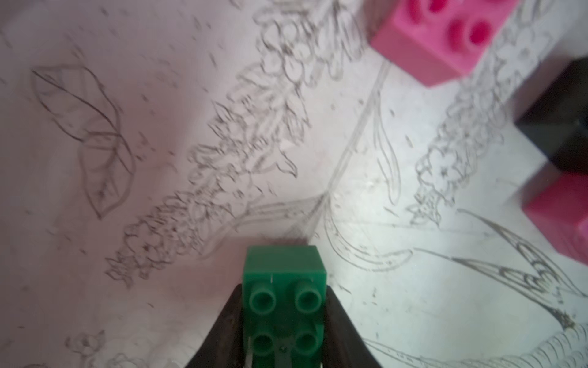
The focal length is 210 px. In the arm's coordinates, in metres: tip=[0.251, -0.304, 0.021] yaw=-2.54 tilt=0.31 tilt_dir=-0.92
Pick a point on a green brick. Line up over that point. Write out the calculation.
Green brick: pixel (284, 274)
Where the gripper would land: (284, 296)
Error right in the picture: about -0.001 m
Error up in the picture: about 0.022 m
Picture right, in the arm's axes = (cos(yaw), sin(yaw)) = (cos(-2.54), sin(-2.54)) = (-0.824, -0.566)
Picture up, in the arm's axes = (-sin(yaw), cos(yaw)) = (0.566, -0.824)
Move = error right * picture right + error up * picture up = -0.001 * (-0.824, -0.566) + 0.022 * (0.566, -0.824) = (0.013, -0.018) m
Goal = tip + move = (0.251, -0.304) + (0.013, -0.018) = (0.264, -0.322) m
Length of the move = sqrt(0.013^2 + (-0.018)^2) = 0.022 m
Lined up before moving (within 0.02 m)? 0.022 >= 0.02, so no
